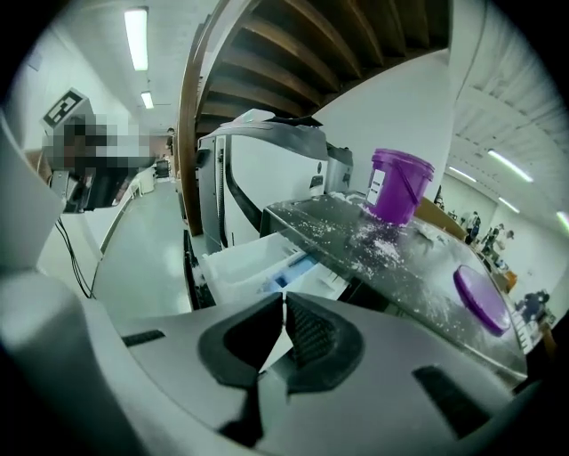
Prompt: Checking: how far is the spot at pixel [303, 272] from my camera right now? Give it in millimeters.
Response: 204 millimeters

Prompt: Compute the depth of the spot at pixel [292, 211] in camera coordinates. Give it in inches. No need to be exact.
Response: 10 inches

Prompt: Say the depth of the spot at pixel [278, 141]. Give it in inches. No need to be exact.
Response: 16 inches

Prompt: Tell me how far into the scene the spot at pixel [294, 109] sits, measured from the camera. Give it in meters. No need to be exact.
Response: 1.30 meters

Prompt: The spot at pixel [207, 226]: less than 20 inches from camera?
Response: nope

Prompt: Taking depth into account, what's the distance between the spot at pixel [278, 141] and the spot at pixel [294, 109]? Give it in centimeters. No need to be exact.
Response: 142 centimeters

